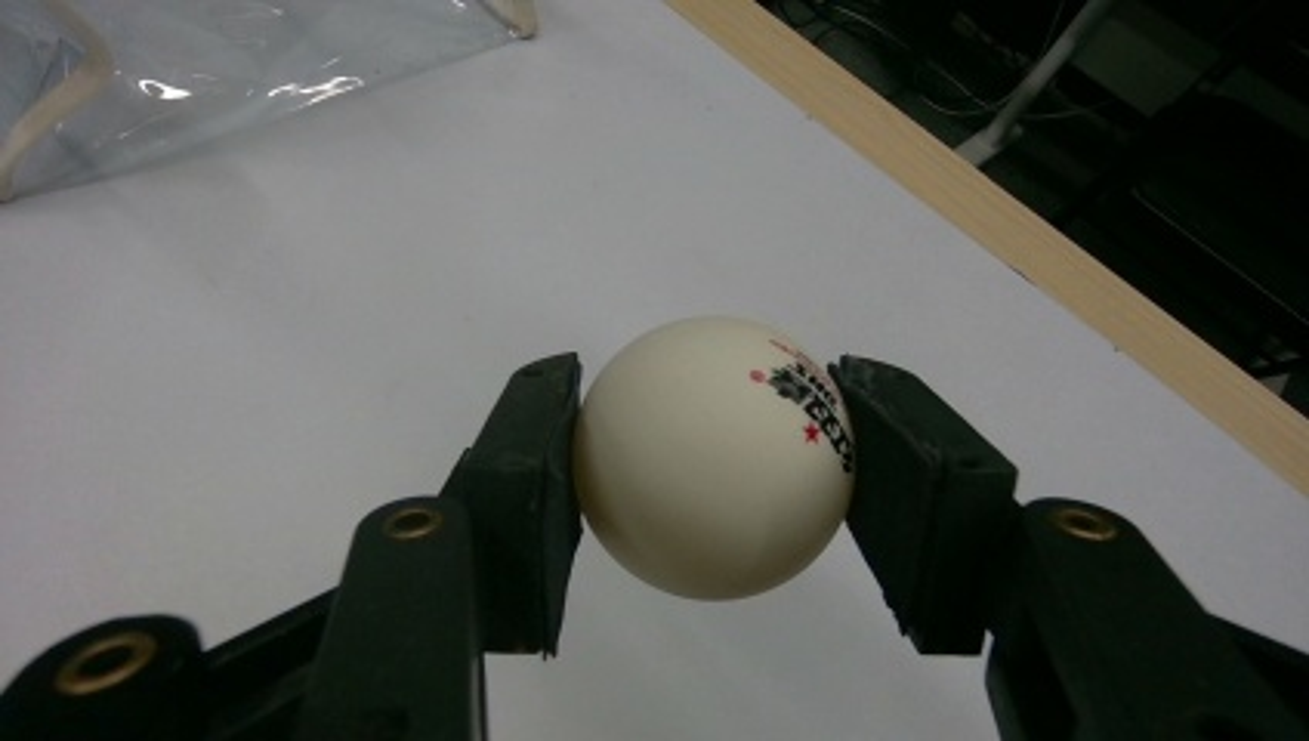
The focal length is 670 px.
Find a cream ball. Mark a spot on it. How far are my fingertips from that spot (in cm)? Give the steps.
Where the fingertips would meet: at (706, 408), depth ≈ 11.2 cm
Cream ball: at (711, 461), depth ≈ 8.0 cm
Ahead = object depth - fingertip depth = 8.0 - 11.2 = -3.2 cm
Right of the fingertips ≈ -0.2 cm
Down from the fingertips ≈ 0.4 cm
Total distance = √(ahead² + right² + down²) = √((-3.2)² + (-0.2)² + 0.4²) = 3.2 cm
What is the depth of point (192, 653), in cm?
5.7
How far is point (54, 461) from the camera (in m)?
0.198
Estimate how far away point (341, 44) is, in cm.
32.1
